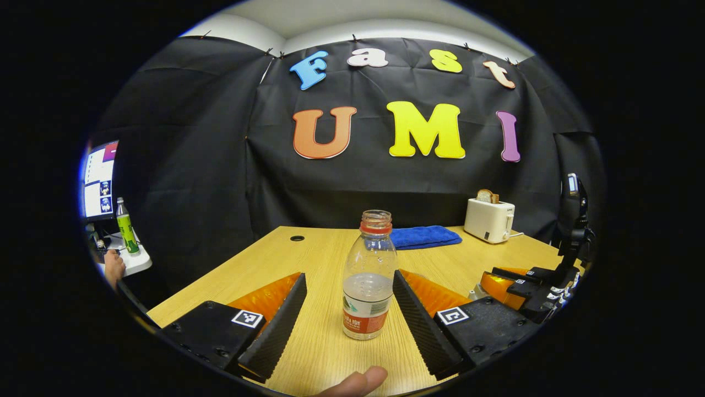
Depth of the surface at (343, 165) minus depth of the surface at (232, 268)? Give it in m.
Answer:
0.343m.
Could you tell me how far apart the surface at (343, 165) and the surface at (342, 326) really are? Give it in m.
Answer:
0.591m.
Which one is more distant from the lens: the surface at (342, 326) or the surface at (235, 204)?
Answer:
The surface at (235, 204).
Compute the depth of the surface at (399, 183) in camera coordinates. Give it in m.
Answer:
0.639m.
